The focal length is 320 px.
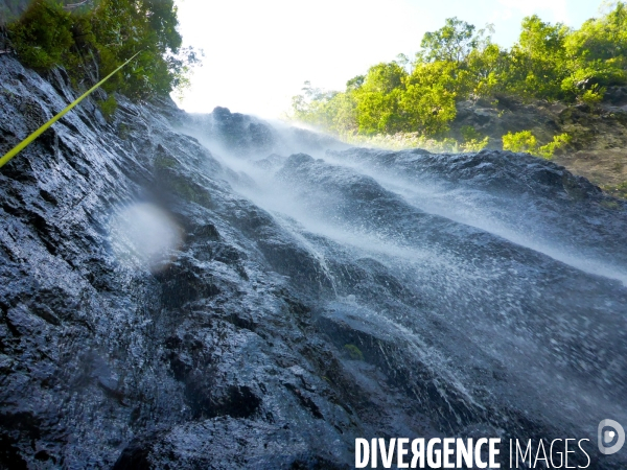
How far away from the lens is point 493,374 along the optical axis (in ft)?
16.4

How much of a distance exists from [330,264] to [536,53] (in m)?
29.9

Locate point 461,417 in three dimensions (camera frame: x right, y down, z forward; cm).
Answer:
(192, 236, 418)

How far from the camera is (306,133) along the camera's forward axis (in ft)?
80.0

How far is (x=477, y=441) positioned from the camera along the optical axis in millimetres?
3930

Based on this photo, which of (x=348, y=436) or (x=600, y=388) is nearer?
(x=348, y=436)

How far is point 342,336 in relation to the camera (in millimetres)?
5020

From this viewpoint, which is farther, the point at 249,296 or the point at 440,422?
the point at 249,296

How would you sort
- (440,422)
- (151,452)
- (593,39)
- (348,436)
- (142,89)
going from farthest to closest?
(593,39), (142,89), (440,422), (348,436), (151,452)

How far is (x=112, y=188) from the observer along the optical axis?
5.38 metres

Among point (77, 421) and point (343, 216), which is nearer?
point (77, 421)

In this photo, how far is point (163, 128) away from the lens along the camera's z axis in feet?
38.0

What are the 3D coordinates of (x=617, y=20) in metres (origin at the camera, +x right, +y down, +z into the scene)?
(28.78, -20.36, 30.58)

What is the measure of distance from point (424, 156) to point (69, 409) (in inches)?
590

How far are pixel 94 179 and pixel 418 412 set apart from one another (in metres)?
5.76

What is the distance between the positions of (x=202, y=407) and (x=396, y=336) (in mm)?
3058

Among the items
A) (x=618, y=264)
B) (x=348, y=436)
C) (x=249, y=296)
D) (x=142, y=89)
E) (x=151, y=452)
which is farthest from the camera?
(x=142, y=89)

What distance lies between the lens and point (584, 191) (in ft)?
36.8

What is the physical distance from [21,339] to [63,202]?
79.2 inches

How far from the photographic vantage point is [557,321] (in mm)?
6125

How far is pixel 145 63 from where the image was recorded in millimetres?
10555

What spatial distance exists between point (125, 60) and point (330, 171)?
7.69 metres

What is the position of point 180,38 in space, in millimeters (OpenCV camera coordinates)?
(-7333, -10842, 17750)
